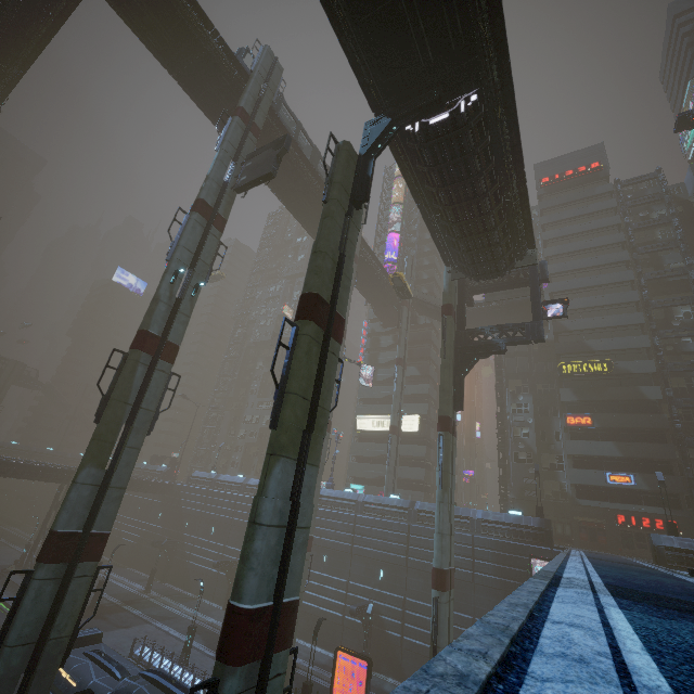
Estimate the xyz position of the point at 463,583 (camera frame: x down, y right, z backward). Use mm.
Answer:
(20367, 10020, -29828)

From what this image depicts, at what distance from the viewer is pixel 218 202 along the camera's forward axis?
21844mm

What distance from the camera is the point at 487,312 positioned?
150 ft

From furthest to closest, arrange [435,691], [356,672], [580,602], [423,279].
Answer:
1. [423,279]
2. [356,672]
3. [580,602]
4. [435,691]

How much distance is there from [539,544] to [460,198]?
91.9 feet

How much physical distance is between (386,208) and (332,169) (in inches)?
2356

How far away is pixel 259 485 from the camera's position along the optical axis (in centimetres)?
966

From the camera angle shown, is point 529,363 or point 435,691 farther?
point 529,363

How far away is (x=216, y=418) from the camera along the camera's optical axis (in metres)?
74.4

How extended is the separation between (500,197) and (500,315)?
29.9m

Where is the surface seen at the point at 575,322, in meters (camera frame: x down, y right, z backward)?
(-3.03, 28.39, -43.16)

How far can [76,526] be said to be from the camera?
1414 cm

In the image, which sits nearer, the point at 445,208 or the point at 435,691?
the point at 435,691

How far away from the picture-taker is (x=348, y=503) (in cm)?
3850

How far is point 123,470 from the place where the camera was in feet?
52.0

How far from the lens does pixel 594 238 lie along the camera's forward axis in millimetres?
46438

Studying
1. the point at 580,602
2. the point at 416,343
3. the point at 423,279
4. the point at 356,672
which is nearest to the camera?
the point at 580,602

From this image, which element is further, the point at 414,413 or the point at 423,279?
the point at 423,279

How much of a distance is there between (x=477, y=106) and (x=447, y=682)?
17994 mm

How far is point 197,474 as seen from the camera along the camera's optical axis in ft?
172

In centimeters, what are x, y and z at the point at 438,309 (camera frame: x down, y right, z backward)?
(-525, 1286, -4869)

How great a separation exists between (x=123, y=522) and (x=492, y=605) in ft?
182

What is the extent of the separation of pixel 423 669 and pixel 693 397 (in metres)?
50.8
